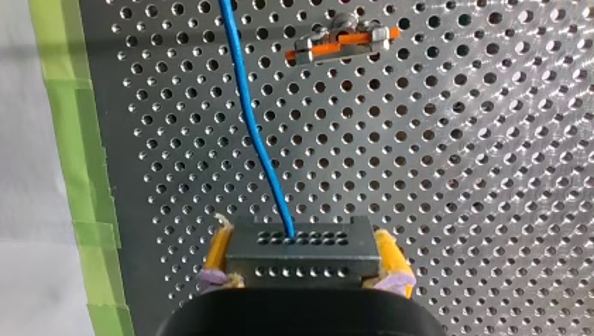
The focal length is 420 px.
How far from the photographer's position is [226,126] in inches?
13.34

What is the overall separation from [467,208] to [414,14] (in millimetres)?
154

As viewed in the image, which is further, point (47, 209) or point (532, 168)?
point (47, 209)

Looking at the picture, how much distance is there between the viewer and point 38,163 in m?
0.375

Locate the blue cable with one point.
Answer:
(254, 133)

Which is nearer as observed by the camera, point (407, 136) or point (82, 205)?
point (407, 136)

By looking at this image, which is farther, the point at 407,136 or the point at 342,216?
the point at 342,216

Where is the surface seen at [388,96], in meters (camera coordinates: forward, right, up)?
(0.321, 0.069, 0.054)

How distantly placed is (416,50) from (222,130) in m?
0.158

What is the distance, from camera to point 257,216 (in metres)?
0.365

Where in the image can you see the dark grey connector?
(301,249)

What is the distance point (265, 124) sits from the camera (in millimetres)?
334

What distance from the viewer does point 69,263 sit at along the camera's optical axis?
407 millimetres

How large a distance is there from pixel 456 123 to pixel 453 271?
5.07 inches

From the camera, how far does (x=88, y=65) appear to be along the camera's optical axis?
1.102 feet

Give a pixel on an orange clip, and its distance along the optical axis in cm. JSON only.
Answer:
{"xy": [343, 41], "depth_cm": 15.2}

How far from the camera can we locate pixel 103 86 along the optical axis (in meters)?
0.340

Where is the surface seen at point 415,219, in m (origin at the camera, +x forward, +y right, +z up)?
(0.349, 0.098, -0.042)

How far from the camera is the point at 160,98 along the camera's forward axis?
338 mm

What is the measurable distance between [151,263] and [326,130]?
0.678ft
